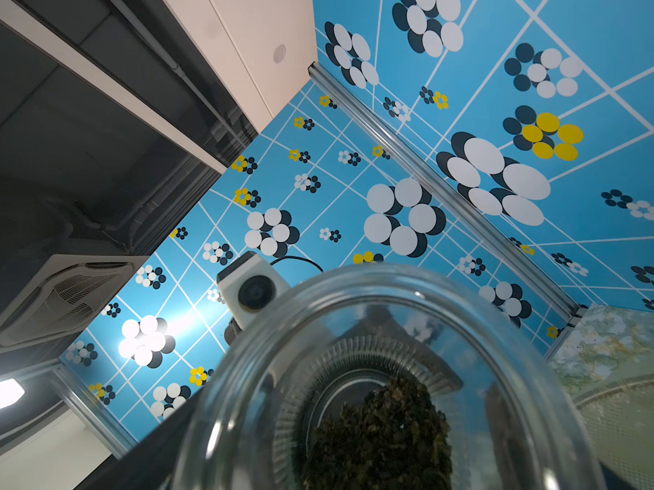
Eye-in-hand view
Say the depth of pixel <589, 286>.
0.581 meters
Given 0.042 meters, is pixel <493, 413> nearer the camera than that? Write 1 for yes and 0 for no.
0
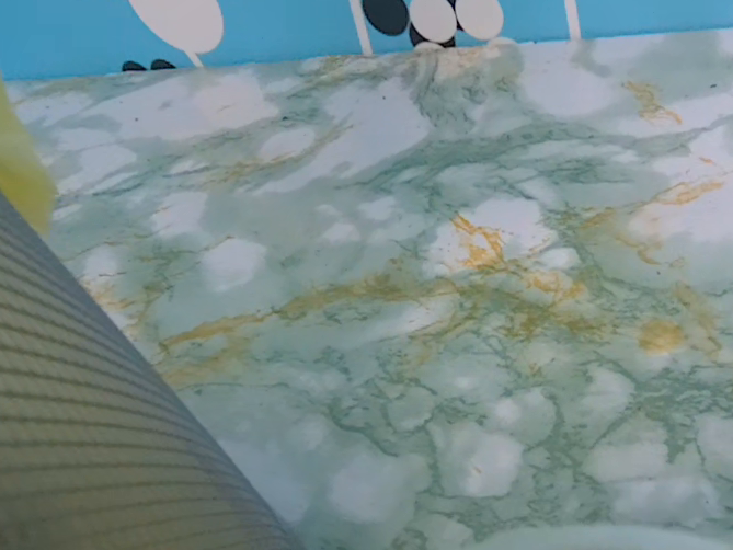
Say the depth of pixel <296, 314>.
0.310 meters
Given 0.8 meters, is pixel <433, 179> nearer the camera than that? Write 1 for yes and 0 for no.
1
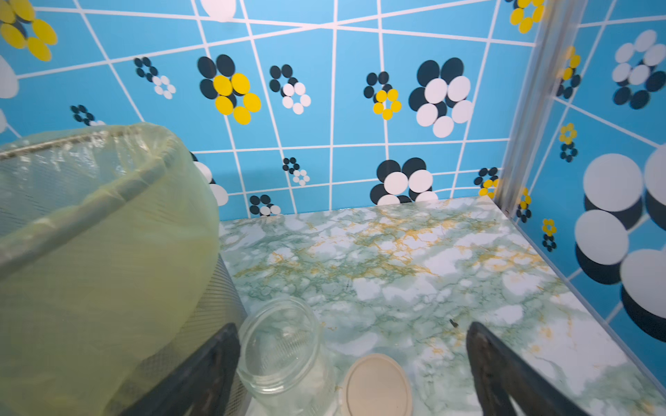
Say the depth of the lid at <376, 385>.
0.273 meters
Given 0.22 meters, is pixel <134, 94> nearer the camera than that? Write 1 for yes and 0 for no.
0
